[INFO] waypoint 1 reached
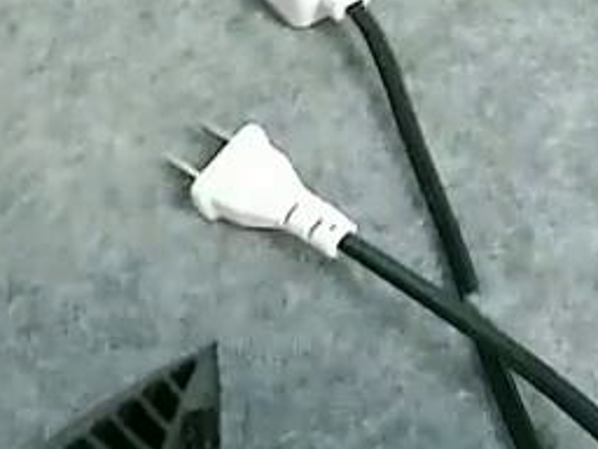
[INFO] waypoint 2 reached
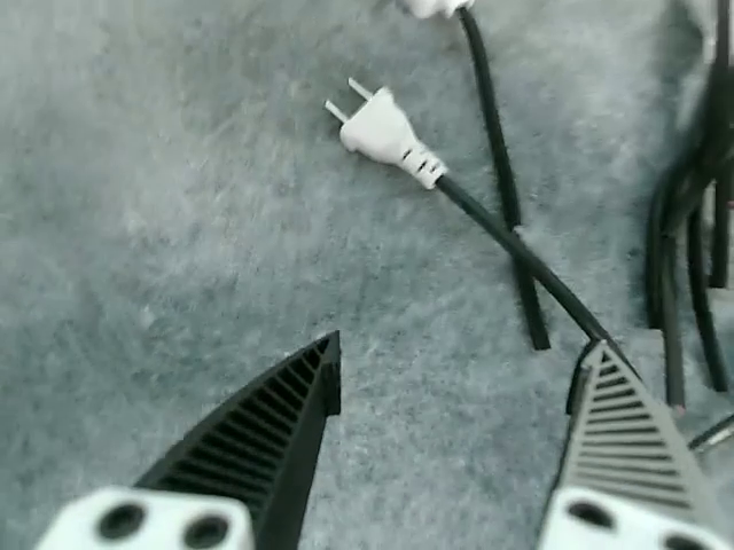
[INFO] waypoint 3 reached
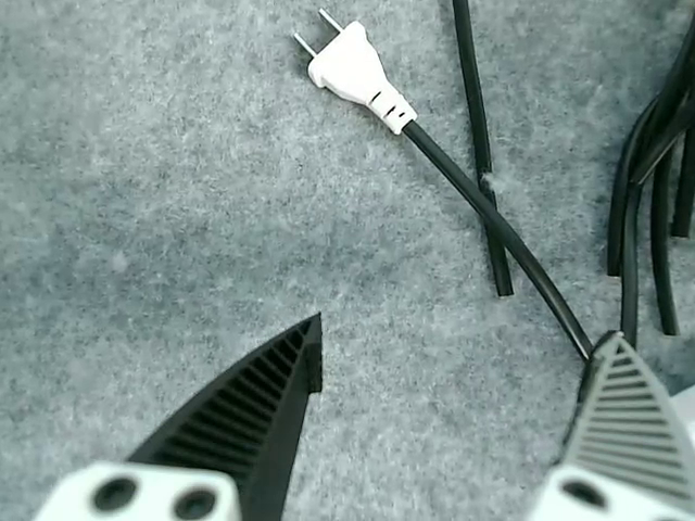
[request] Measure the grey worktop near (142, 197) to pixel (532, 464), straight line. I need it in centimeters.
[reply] 16.7cm
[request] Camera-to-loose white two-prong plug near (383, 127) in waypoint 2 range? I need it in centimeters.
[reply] 18.4cm
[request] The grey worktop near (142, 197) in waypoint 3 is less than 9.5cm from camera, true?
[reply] no
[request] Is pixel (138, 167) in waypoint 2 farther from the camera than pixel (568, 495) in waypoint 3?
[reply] yes
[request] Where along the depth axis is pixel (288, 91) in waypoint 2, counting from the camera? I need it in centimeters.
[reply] 20.2cm
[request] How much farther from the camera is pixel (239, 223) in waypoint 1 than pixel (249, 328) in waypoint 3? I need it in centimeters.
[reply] 8.0cm
